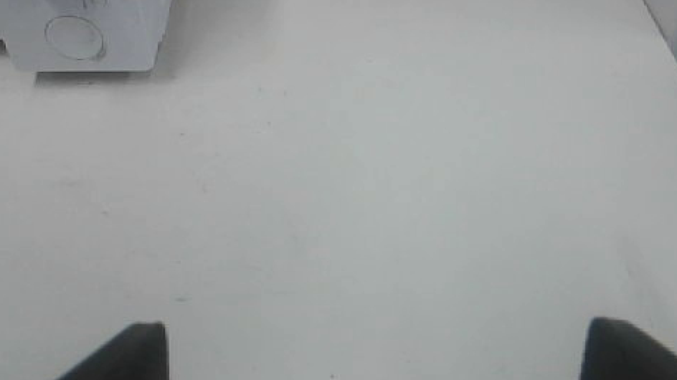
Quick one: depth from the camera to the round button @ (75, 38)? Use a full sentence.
The camera is separated from the round button @ (75, 38) by 476 millimeters.
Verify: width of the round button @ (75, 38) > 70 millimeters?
No
